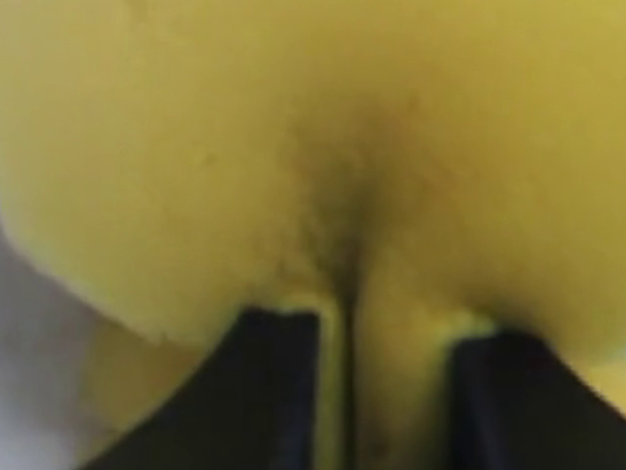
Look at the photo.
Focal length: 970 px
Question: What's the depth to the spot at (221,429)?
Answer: 8.0 centimeters

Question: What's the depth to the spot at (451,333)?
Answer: 9.7 centimeters

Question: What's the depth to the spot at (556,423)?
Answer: 8.1 centimeters

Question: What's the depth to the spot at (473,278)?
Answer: 9.9 centimeters

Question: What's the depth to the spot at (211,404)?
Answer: 8.5 centimeters

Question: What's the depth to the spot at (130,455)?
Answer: 7.6 centimeters

